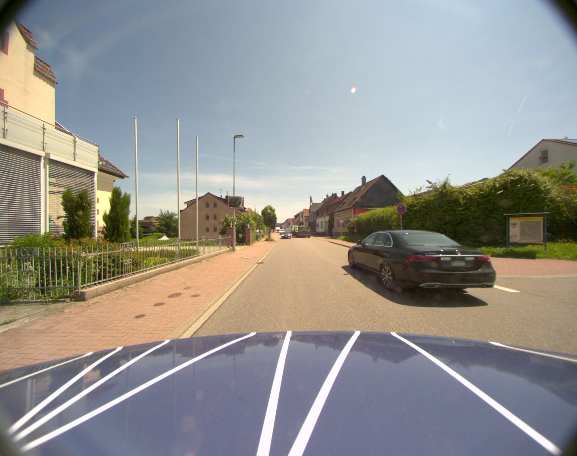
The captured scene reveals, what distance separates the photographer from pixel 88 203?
6.75 meters

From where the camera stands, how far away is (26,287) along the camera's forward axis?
4380mm

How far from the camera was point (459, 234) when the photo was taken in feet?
36.8

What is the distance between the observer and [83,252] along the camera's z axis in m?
5.38

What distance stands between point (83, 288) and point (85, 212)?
3.32 m

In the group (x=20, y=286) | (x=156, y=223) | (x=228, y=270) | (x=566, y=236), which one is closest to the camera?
(x=20, y=286)

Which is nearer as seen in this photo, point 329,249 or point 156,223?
point 329,249

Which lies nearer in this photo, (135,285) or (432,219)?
(135,285)

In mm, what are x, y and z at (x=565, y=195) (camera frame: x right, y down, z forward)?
(14647, -1846, 10775)

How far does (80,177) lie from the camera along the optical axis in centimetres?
880

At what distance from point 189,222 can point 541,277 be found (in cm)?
5029

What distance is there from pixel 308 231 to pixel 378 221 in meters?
21.4

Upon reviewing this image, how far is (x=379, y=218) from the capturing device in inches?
690

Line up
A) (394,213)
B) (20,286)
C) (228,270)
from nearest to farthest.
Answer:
1. (20,286)
2. (228,270)
3. (394,213)

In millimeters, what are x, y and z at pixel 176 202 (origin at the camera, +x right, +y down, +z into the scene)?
(-5457, -1363, 9811)

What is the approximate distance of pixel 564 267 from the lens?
706 cm

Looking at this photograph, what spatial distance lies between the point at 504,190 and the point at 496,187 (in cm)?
59

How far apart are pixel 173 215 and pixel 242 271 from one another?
224 feet

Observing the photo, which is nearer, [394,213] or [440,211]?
[440,211]

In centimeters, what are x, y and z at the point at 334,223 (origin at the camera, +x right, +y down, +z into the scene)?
(941, -145, 4240)

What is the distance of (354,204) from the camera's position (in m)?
30.1

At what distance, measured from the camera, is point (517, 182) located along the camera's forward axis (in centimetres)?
1001

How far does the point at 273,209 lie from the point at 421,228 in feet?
65.8
